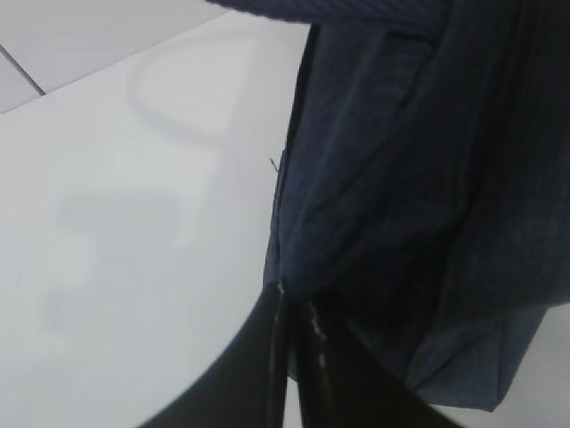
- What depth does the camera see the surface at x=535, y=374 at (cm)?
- That's 25.9 cm.
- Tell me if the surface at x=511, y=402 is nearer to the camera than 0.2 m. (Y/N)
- N
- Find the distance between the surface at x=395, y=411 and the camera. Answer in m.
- Close to 0.069 m.
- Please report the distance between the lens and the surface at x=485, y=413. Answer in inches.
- The depth is 10.0 in.
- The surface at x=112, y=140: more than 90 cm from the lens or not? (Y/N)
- N
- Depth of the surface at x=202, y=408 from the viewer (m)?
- It's 0.069 m away.
